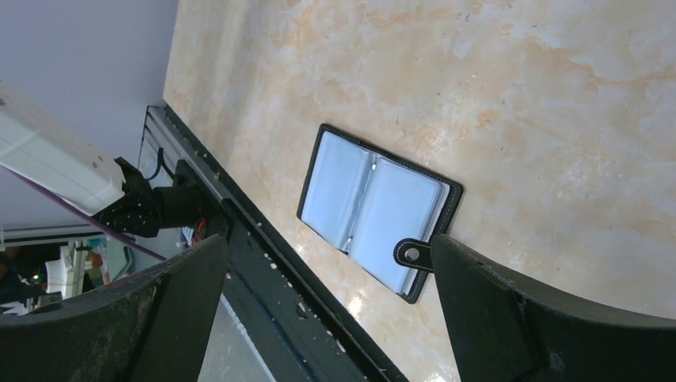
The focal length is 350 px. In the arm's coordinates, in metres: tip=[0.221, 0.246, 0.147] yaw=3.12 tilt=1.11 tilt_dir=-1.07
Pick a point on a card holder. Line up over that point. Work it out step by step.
Card holder: at (376, 200)
Spot straight below the gripper: (462, 226)
Offset right in the image ≈ -0.072 m
Offset up in the image ≈ 0.017 m
Image right, in the arm's axes = (cos(yaw), sin(yaw)) = (cos(3.12), sin(3.12)) = (-1.000, 0.022)
Image up, in the arm's axes = (-sin(yaw), cos(yaw)) = (-0.022, -1.000)
Move = offset right × image right + offset up × image up = -0.072 × (-1.000, 0.022) + 0.017 × (-0.022, -1.000) = (0.072, -0.019) m
Target = tip + move = (0.221, 0.246) + (0.072, -0.019) = (0.293, 0.227) m
Distance to move = √(0.072² + (-0.019)²) = 0.074 m
Lined up before the move (within 0.02 m)? 0.074 ≥ 0.02, so no
